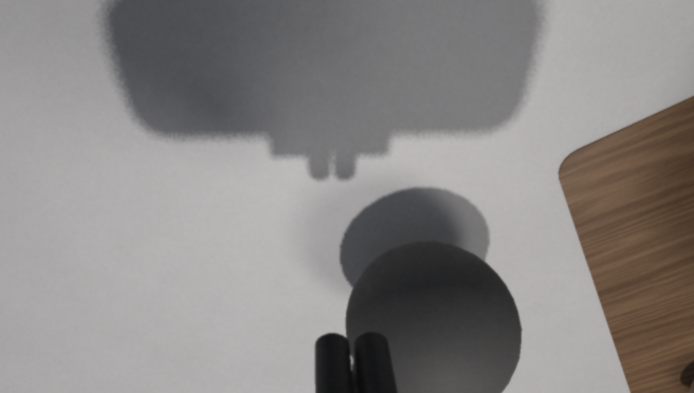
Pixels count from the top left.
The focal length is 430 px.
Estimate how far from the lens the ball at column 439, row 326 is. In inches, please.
roughly 4.7 in
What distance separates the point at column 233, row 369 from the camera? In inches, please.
roughly 7.8 in
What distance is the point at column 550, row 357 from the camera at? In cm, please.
roughly 20.7 cm
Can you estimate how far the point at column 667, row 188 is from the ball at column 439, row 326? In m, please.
roughly 0.103 m
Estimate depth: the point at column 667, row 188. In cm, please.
roughly 15.8 cm
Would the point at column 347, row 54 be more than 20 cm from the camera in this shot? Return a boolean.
false
